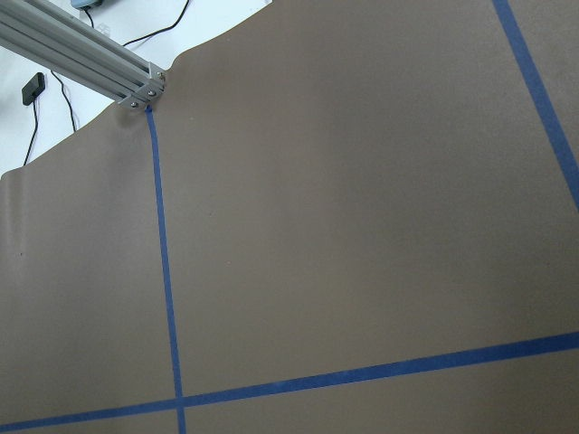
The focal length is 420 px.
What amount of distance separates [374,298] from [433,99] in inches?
6.92

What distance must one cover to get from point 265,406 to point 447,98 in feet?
1.031

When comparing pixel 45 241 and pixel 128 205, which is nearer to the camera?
pixel 128 205

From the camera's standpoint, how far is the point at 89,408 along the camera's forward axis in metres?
0.506

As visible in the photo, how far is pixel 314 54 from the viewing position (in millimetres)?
426

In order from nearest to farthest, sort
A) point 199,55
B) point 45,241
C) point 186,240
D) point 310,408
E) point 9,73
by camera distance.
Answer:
point 310,408 → point 186,240 → point 199,55 → point 45,241 → point 9,73

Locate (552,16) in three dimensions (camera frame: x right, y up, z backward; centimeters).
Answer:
(20.0, 15.1, -31.5)

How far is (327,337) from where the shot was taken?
0.363 m

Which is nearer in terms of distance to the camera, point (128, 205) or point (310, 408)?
point (310, 408)

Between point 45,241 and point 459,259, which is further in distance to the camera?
point 45,241

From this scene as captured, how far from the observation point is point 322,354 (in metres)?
0.362

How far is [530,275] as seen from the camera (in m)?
0.292

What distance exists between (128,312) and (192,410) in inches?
5.73

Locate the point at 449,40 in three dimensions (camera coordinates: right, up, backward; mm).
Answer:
(136, 149, -355)

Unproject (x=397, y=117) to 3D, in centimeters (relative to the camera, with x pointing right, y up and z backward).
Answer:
(9.5, 8.6, -36.6)

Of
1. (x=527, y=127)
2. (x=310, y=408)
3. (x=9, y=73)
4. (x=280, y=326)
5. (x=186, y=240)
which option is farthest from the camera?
(x=9, y=73)

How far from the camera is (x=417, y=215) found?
13.43 inches

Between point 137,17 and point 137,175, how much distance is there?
42.9 centimetres

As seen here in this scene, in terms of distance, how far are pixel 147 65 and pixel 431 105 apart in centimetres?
35.4

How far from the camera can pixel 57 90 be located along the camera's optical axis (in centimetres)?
90.1

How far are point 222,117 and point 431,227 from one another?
10.56 inches

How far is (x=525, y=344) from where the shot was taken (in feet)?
0.939

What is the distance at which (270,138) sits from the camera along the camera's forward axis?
1.431ft
